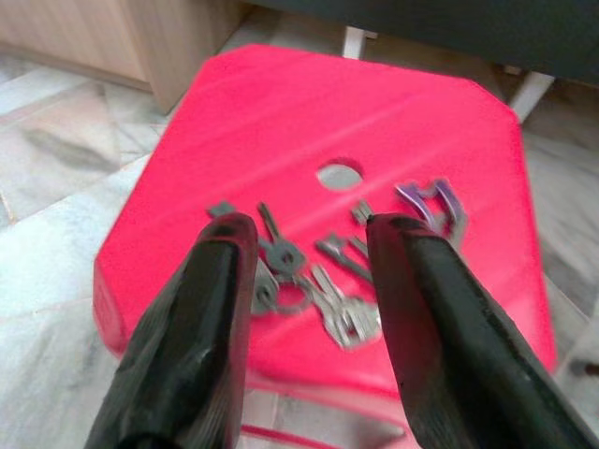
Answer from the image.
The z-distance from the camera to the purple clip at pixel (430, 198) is 0.253 m.
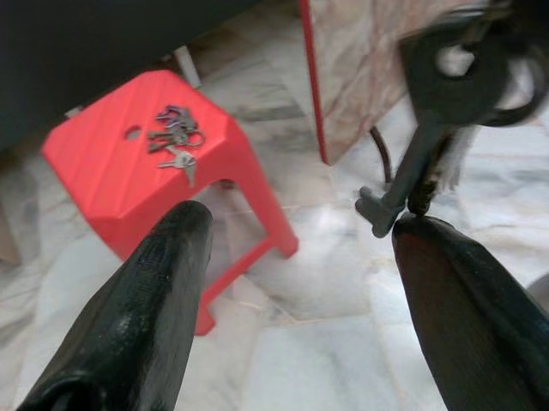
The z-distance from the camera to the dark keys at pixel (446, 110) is 0.091 m.
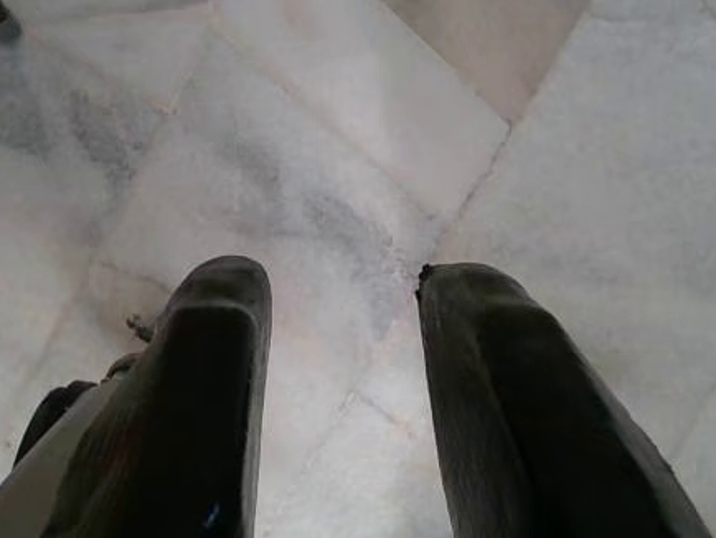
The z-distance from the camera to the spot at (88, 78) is 0.596 m.
